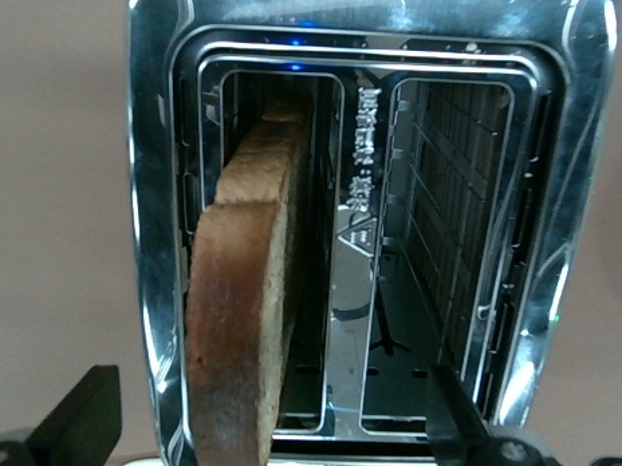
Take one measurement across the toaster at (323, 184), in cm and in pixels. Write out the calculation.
Actual size ~ 14.8 cm
Opposite edges: (132, 179), (588, 191)
Size in pixels = sqrt((588 - 132)**2 + (191 - 179)**2) = 456 px
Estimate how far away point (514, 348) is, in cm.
18.7
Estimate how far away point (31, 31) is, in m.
0.324
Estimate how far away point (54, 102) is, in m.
0.340
